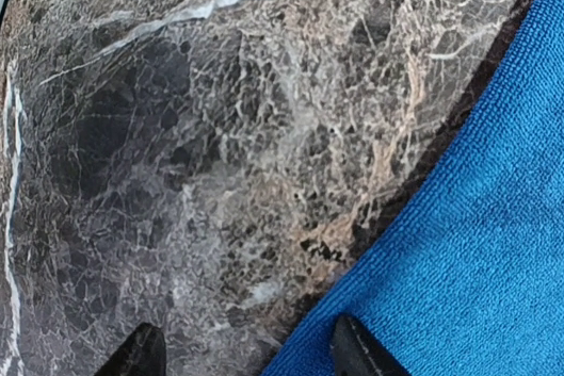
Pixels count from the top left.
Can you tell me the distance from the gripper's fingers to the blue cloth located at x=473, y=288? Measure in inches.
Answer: about 2.5 inches
